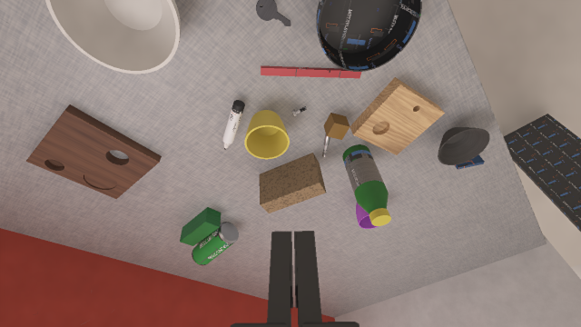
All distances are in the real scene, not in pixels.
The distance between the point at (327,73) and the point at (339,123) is 8cm.
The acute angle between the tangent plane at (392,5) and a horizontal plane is 0 degrees.
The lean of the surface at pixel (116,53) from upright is 20 degrees.
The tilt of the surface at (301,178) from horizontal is 90 degrees.
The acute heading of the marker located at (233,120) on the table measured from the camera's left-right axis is 68 degrees.
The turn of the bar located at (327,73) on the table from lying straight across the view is 5 degrees.
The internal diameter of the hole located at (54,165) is 3cm.
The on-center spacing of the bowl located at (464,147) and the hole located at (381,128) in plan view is 16cm.
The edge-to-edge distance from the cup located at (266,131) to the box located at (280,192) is 7cm.
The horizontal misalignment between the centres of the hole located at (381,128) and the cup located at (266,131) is 19cm.
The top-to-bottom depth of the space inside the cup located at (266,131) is 5cm.
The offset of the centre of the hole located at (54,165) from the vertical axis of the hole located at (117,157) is 10cm.
